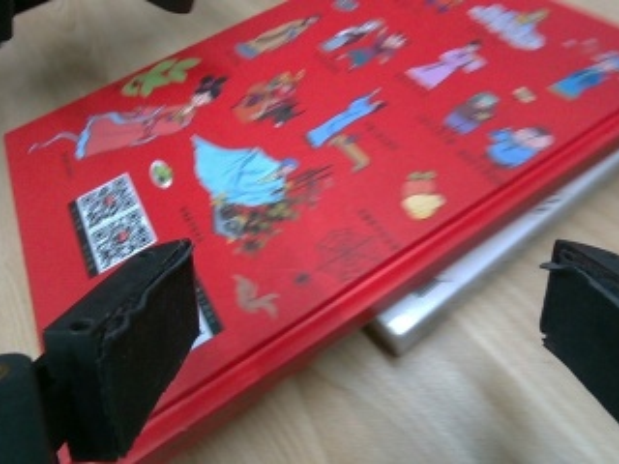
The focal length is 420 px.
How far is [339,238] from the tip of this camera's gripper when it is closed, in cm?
2.1

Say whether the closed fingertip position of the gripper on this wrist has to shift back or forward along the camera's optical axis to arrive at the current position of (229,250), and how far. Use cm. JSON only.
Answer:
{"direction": "forward", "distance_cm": 2.7}

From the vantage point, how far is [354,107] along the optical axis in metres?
0.164

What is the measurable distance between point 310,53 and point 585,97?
0.376 ft

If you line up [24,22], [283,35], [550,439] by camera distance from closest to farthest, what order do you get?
[550,439]
[283,35]
[24,22]

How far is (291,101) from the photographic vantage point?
174 millimetres

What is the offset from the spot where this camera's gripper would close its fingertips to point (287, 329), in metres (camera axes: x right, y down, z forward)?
(-0.021, 0.021, 0.008)

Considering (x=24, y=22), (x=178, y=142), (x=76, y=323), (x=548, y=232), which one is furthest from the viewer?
(x=24, y=22)

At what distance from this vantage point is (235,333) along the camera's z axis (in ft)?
0.399

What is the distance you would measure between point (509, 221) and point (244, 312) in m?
0.089

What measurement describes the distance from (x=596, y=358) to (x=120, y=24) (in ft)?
1.071

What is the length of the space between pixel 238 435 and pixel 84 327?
82 millimetres

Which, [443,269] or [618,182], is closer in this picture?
[443,269]

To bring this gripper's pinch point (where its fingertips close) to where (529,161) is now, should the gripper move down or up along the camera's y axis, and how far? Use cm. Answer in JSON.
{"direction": "up", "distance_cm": 3.0}

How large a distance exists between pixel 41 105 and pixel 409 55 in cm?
21.0

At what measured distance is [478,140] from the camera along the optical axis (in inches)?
5.61

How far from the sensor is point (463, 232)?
0.412 feet

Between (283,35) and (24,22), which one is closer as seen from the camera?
(283,35)

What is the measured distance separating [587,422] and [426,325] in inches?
2.02

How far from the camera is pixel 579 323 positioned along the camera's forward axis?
7.3 centimetres

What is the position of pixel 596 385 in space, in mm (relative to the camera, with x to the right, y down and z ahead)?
(50, 27, 70)

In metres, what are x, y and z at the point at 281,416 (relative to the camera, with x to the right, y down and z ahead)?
(-0.008, 0.057, 0.130)

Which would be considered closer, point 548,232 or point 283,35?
point 548,232

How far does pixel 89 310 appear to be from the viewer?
67 millimetres

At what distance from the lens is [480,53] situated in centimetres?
16.9

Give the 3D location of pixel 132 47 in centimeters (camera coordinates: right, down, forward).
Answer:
(-11.1, -11.7, 27.0)

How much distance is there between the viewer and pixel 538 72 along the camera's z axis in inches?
6.16
